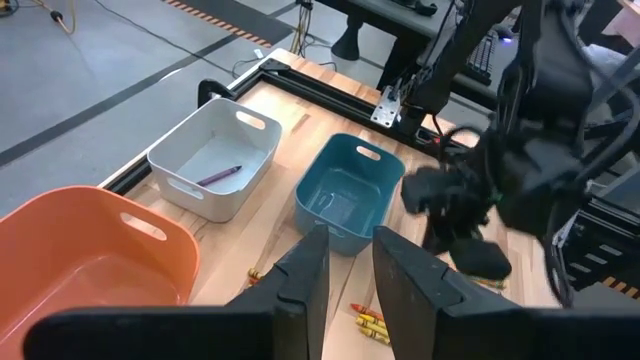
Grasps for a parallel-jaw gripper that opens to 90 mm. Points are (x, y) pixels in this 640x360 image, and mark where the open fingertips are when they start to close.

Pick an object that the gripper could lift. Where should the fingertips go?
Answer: [[240, 182], [260, 194]]

